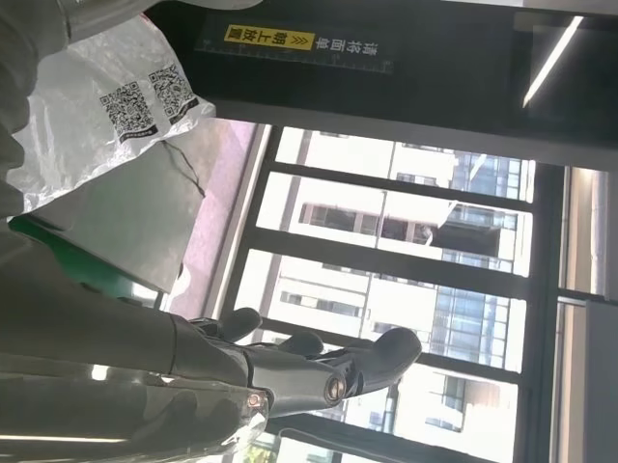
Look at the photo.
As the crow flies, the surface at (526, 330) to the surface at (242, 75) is 2.83 metres.
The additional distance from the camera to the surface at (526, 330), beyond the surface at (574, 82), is 2.32 metres.
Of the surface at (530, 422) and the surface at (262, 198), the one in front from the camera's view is the surface at (530, 422).
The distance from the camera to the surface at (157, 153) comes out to 0.60 metres.
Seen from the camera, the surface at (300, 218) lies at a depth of 3.14 metres.
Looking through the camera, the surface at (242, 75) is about 0.40 metres away.
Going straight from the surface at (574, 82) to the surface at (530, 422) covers 2.75 metres.
